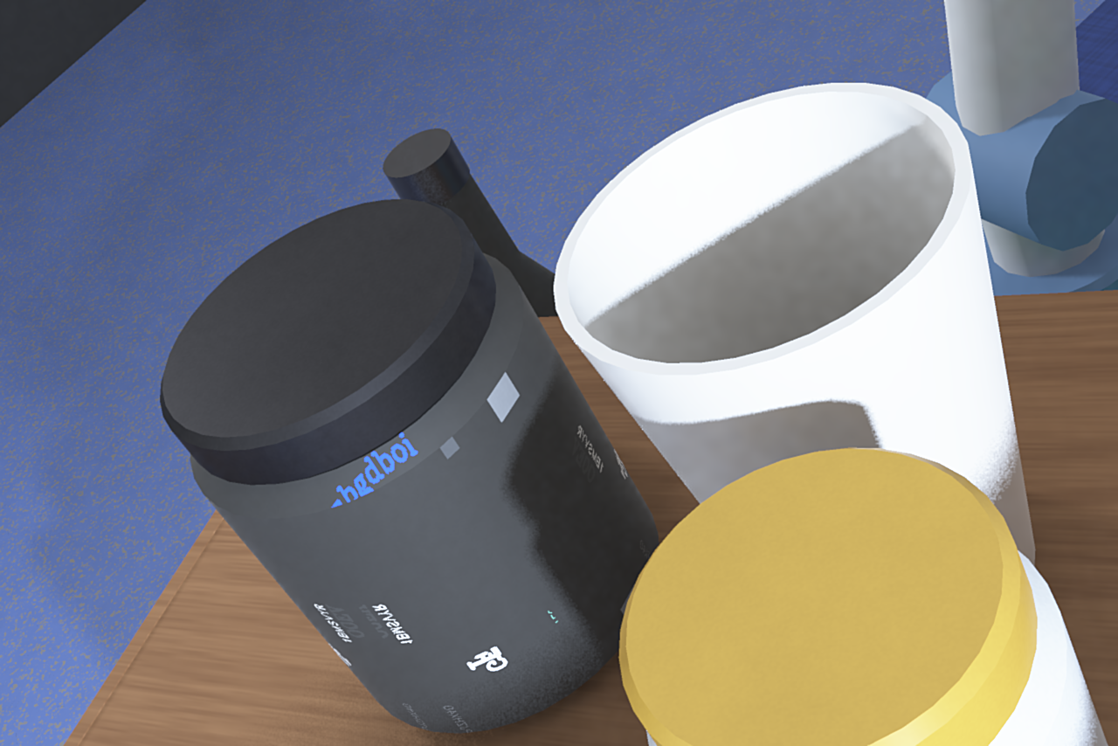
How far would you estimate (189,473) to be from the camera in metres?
2.488

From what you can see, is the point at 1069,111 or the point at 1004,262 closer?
the point at 1069,111

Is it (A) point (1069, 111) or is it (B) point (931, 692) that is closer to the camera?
(B) point (931, 692)

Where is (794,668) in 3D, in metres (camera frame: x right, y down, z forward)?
(0.034, 0.043, 0.225)

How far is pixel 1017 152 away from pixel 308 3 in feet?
10.400

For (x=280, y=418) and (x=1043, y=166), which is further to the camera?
(x=1043, y=166)

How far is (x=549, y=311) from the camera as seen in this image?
644 mm

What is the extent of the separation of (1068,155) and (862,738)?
59.2cm

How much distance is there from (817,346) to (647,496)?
0.517 feet

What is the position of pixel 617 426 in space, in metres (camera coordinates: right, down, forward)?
(0.017, 0.015, 0.445)

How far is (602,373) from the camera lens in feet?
0.977

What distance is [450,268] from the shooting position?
33.5 centimetres

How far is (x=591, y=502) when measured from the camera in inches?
14.27

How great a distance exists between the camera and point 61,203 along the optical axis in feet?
11.396

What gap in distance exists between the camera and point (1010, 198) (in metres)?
0.753

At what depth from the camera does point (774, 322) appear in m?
0.358

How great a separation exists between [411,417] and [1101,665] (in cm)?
15.3
